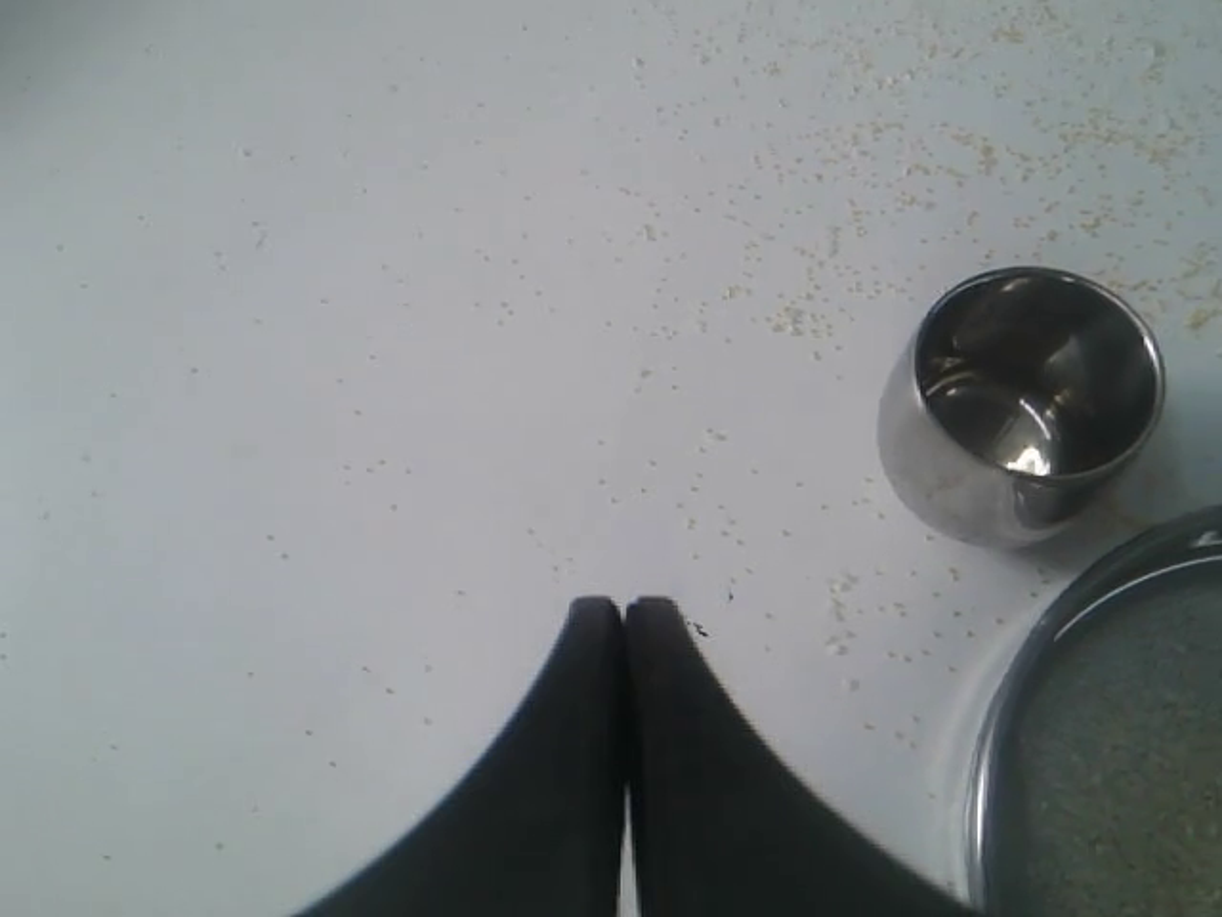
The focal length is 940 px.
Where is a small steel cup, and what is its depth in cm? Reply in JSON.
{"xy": [1024, 390], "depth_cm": 32.5}
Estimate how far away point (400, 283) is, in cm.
40.0
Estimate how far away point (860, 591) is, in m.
0.324
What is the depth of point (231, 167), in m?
0.439
